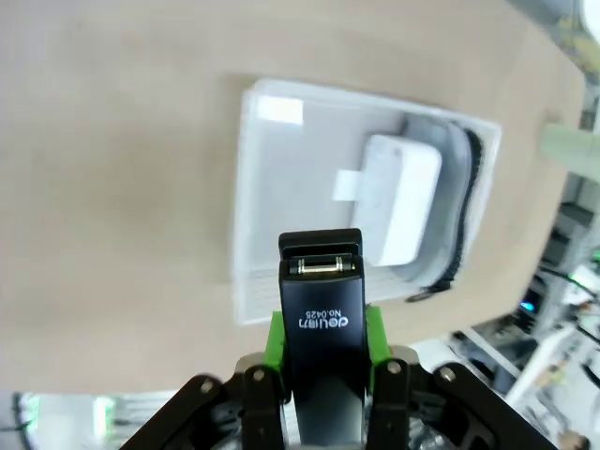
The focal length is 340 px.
The camera is separated from the white basket @ (246, 197) by 33.3 centimetres.
The camera is separated from the spot at pixel (393, 375) by 9.8 centimetres.
The camera is separated from the small black stapler @ (321, 282) by 11.2 centimetres.
The camera is separated from the spot at pixel (259, 344) by 43.0 centimetres.
The camera is separated from the spot at pixel (229, 374) by 43.4 centimetres.
